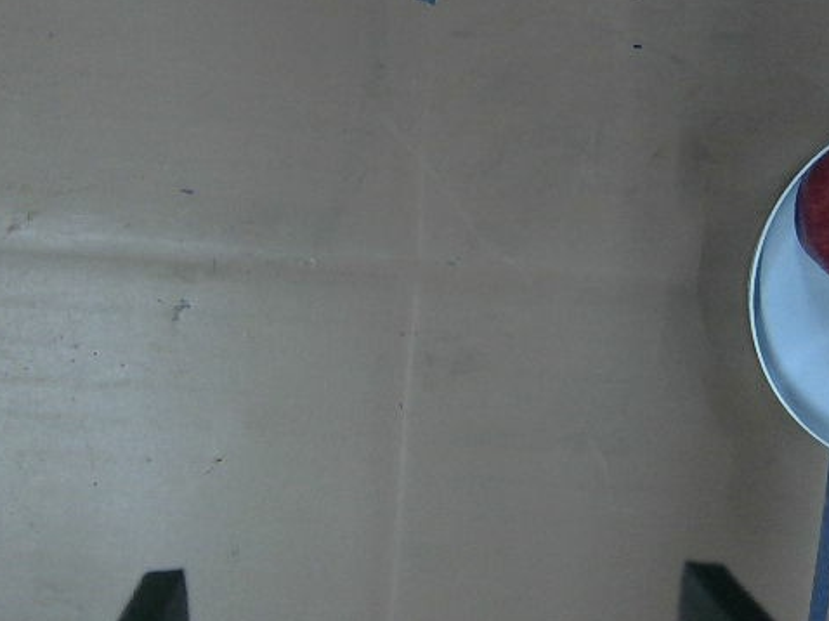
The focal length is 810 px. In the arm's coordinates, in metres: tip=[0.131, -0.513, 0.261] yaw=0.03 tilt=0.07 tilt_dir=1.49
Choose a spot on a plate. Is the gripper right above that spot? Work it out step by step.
Plate: pixel (807, 316)
Where the gripper would land: (393, 393)
Offset right in the picture ~ 0.207 m
Offset up in the picture ~ 0.036 m
Picture right, in the arm's axes = (cos(yaw), sin(yaw)) = (cos(0.03), sin(0.03)) = (1.000, 0.030)
Picture up, in the arm's axes = (-sin(yaw), cos(yaw)) = (-0.030, 1.000)
Move = offset right * picture right + offset up * picture up = 0.207 * (1.000, 0.030) + 0.036 * (-0.030, 1.000) = (0.206, 0.042) m
Goal = tip + move = (0.131, -0.513) + (0.206, 0.042) = (0.337, -0.471) m
Distance to move = sqrt(0.206**2 + 0.042**2) = 0.210 m
Lined up (within 0.02 m)? 0.210 >= 0.02, so no
